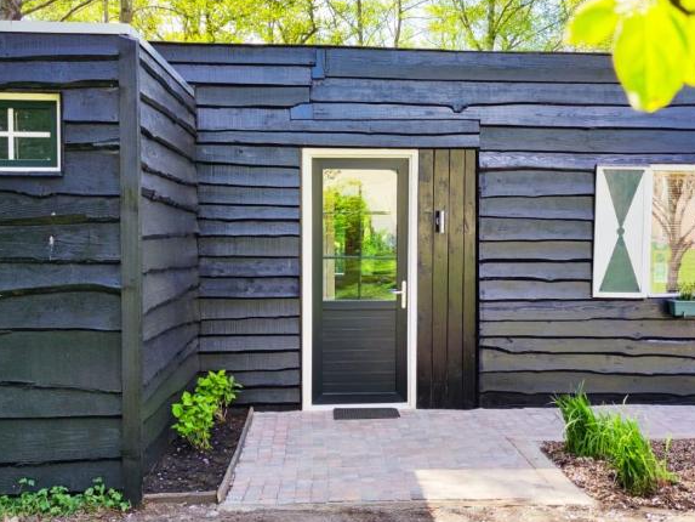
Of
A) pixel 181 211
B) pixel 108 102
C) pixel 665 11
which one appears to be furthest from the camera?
pixel 181 211

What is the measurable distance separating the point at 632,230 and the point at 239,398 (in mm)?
3083

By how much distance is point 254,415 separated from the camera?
16.4 ft

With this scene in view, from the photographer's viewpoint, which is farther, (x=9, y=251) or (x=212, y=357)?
(x=212, y=357)

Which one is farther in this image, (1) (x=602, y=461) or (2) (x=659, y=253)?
(2) (x=659, y=253)

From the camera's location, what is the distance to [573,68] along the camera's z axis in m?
5.04

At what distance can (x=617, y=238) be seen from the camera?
5049 millimetres

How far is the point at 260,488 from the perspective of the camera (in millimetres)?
3551

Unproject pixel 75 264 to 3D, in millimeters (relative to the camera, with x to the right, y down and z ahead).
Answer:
(-1253, 14, 3395)

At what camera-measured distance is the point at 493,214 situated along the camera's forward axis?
199 inches

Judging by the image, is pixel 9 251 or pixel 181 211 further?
pixel 181 211

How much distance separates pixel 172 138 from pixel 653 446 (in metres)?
3.33

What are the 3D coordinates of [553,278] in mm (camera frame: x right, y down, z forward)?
(1510, 129, 5092)

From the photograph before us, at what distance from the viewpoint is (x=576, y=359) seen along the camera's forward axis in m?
5.13

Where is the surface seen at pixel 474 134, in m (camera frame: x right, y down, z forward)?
(0.92, -0.91, 5.05)

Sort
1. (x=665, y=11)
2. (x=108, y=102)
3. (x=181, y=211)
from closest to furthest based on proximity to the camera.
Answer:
(x=665, y=11)
(x=108, y=102)
(x=181, y=211)

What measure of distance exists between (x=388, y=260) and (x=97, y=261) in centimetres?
233

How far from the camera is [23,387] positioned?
11.2 feet

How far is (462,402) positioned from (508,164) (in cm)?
176

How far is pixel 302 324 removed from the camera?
5.12 meters

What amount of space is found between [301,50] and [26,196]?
7.51 feet

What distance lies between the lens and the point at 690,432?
439cm

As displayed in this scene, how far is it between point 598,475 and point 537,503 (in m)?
0.51
